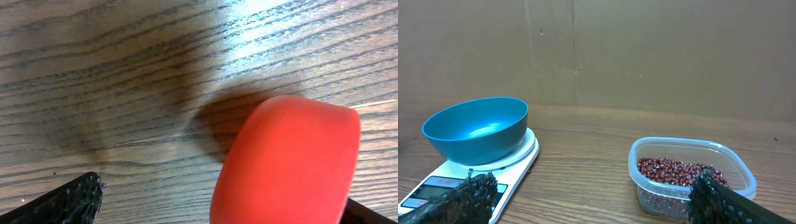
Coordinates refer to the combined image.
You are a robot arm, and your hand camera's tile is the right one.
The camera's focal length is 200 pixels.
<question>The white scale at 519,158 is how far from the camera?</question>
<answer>0.358 meters</answer>
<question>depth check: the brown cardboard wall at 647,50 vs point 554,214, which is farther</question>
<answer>the brown cardboard wall at 647,50</answer>
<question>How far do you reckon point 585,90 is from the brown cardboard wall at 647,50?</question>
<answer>0.217 meters</answer>
